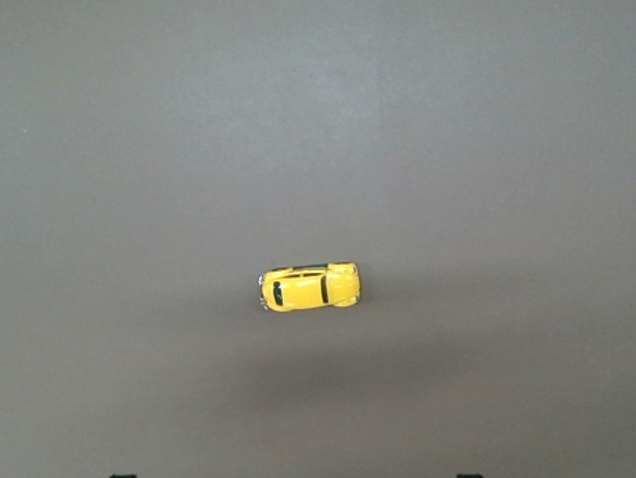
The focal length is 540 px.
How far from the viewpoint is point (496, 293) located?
1.931ft

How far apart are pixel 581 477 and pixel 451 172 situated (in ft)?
1.296

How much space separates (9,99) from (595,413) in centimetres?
73.9

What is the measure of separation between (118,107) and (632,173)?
0.551 m

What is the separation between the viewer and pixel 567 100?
0.562m

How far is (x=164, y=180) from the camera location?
591mm

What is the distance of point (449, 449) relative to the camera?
0.611m

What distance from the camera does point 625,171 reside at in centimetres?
56.8

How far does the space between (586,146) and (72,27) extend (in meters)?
0.551

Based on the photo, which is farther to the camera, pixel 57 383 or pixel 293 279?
pixel 57 383

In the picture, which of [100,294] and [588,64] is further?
[100,294]

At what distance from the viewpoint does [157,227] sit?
0.597 meters

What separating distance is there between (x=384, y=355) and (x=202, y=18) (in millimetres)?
408

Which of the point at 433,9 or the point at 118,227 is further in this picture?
the point at 118,227

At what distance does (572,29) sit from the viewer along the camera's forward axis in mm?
555

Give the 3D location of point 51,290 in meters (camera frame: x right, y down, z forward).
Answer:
(-0.301, 0.059, 0.610)

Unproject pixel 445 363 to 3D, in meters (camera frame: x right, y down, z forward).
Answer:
(0.146, 0.143, 0.600)

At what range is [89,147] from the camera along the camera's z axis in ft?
1.935

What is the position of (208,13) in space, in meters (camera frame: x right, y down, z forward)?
(-0.111, -0.230, 0.568)

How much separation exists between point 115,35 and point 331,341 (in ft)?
1.302

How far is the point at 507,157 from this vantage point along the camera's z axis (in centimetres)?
57.2
